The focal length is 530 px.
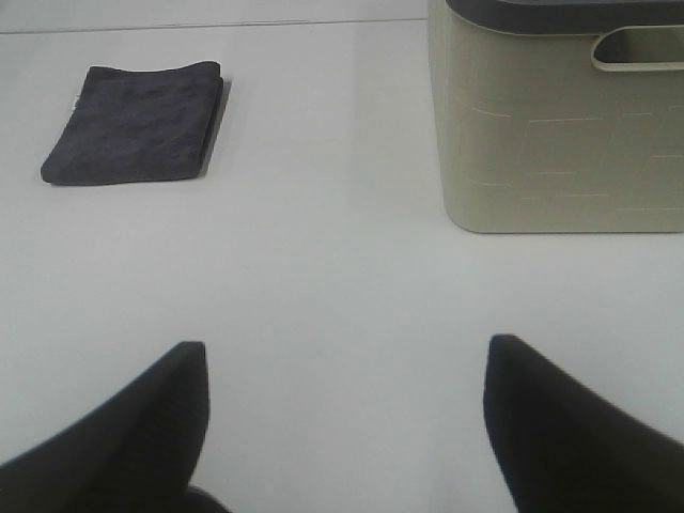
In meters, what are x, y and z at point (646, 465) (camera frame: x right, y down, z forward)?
(0.039, 0.029, 0.070)

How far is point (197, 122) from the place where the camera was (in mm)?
550

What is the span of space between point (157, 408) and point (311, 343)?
1.036 feet

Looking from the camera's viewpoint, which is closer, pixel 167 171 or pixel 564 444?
pixel 564 444

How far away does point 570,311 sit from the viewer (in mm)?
406

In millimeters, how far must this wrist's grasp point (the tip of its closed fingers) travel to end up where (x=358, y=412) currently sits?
260

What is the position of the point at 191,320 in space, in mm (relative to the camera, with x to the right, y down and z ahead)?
(-118, 64, 419)

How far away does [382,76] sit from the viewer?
2.033ft

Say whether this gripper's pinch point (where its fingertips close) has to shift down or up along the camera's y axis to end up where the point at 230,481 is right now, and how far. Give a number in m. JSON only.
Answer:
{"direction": "down", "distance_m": 0.123}

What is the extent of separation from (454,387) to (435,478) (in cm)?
6.2

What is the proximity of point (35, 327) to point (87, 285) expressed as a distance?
0.157 ft

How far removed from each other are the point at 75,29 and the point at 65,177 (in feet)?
1.012

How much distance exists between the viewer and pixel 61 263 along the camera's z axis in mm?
463

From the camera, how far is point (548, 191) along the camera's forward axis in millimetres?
407

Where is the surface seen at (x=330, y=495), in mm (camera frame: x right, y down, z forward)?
(-7, 159, 332)

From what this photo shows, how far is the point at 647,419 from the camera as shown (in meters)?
0.350

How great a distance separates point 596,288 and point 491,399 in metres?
0.344

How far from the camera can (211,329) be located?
41.3 centimetres

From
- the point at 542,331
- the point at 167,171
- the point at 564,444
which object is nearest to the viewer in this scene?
the point at 564,444

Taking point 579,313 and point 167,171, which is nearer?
point 579,313

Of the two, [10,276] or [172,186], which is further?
[172,186]

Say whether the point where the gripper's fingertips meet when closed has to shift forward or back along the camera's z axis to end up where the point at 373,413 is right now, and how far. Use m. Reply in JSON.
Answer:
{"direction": "forward", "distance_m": 0.244}

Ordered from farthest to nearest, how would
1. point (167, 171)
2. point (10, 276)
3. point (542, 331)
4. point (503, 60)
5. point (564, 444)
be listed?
1. point (167, 171)
2. point (10, 276)
3. point (542, 331)
4. point (503, 60)
5. point (564, 444)

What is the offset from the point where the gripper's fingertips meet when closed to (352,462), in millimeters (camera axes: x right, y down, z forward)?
(6, 112, 224)

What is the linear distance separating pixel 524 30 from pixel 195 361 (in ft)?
0.896

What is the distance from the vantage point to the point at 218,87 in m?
0.594

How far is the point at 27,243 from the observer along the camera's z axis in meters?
0.478
